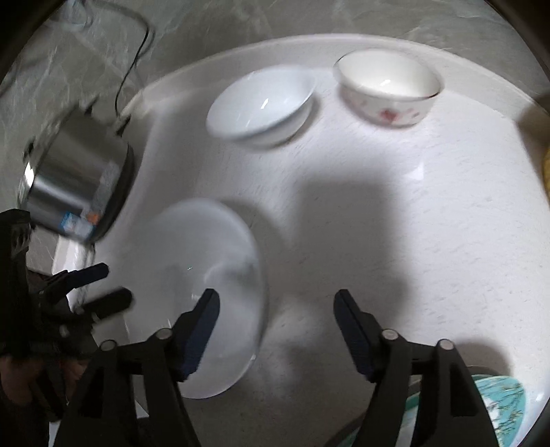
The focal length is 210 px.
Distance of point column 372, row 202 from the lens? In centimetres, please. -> It's roughly 17.0 cm from the lens.
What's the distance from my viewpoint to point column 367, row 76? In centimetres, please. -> That's 21.5 cm.
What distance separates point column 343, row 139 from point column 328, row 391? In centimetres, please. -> Best guess: 23.9 cm.
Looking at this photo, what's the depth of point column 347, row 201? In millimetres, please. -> 178 mm.
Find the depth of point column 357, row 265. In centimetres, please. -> The camera is 16.0 cm from point column 357, row 265.
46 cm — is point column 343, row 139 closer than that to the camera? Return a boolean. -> True
